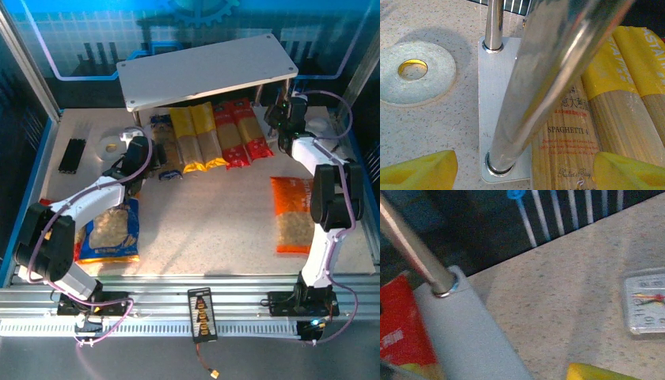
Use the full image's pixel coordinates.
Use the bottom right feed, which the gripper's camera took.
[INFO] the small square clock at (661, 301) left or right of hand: right
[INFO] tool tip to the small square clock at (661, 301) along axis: 4.6 inches
